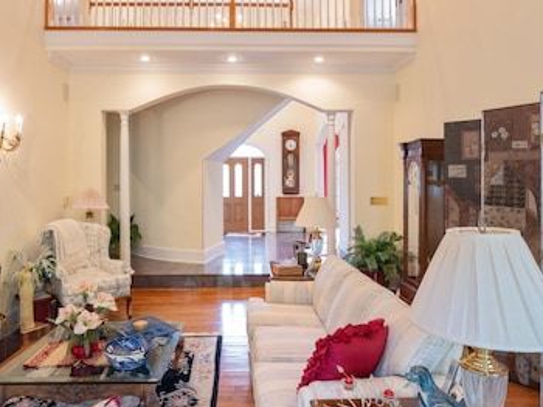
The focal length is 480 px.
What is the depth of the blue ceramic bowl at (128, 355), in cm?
284.4
